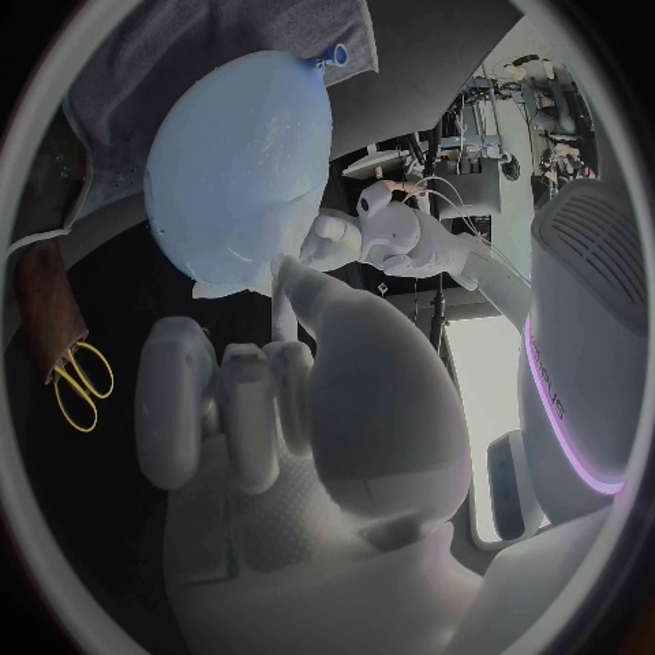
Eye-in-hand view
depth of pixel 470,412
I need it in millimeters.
It's 1328 mm away.
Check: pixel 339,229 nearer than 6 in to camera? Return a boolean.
false
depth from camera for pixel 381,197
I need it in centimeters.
Close to 24.2 cm.
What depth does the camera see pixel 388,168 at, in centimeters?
135.6 cm, roughly.
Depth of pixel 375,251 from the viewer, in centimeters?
About 29.6 cm from the camera.
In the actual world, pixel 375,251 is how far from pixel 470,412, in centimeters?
Looks like 181.6 cm.
